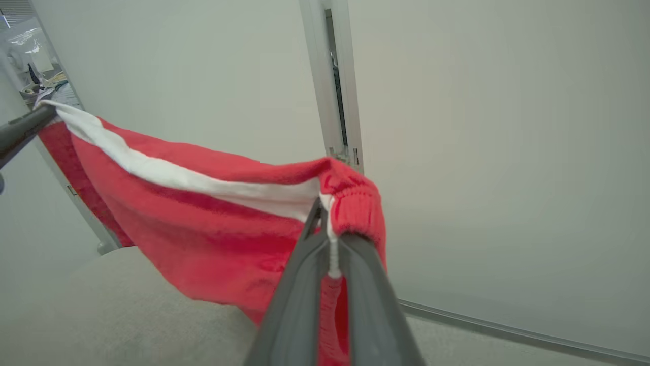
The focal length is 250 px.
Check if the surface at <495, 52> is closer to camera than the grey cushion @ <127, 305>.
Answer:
Yes.
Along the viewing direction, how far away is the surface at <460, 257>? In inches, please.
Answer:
20.1 inches.
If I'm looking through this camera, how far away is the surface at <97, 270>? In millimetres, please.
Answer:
531 millimetres.
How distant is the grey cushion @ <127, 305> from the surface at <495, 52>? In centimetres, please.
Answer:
69.9 centimetres.
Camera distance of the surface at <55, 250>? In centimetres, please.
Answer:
75.0 centimetres.
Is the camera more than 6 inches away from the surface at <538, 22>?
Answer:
Yes.
